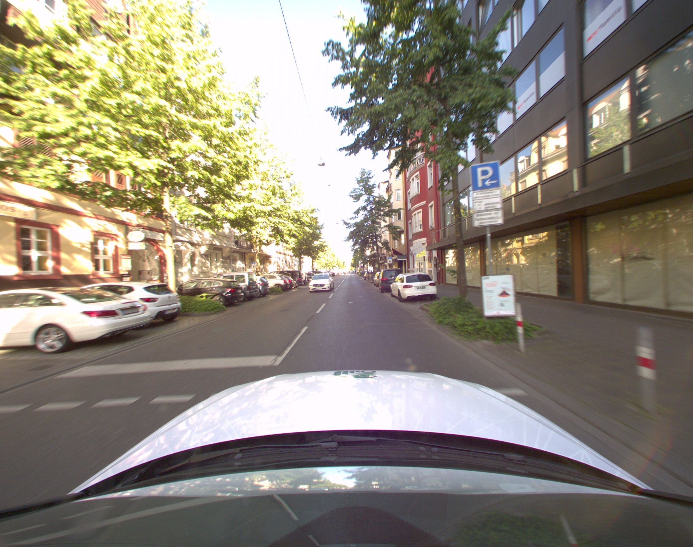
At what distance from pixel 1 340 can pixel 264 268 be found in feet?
107

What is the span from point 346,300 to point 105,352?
9.66 metres

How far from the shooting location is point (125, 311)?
637cm

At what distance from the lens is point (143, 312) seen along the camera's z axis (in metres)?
6.96

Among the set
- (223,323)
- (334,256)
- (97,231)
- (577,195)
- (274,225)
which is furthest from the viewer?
(334,256)

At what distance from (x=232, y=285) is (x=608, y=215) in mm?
14646

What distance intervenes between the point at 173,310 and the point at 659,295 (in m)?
13.9

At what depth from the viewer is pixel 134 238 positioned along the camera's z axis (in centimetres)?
1442

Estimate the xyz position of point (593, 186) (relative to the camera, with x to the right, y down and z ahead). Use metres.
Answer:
(7.20, -2.50, 7.70)

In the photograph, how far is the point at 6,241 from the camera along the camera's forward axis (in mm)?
9422

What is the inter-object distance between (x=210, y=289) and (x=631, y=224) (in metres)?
15.5

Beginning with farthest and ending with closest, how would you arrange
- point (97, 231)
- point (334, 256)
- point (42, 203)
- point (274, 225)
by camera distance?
point (334, 256) → point (274, 225) → point (97, 231) → point (42, 203)

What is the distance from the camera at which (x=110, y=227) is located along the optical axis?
536 inches

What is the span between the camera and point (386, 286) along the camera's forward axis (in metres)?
18.6

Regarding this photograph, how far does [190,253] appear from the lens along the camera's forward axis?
1984 cm

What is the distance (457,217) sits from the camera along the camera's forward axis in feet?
26.0

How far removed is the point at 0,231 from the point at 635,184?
62.0 ft

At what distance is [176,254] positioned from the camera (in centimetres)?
1959

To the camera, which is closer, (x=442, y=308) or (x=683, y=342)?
(x=683, y=342)

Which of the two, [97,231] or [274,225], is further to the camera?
[274,225]

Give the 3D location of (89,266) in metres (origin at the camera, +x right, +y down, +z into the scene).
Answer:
(-12.51, -0.27, 12.39)

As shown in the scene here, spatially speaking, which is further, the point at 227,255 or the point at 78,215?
the point at 227,255

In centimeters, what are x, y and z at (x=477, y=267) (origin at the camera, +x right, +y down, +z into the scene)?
(738, -25, 1513)
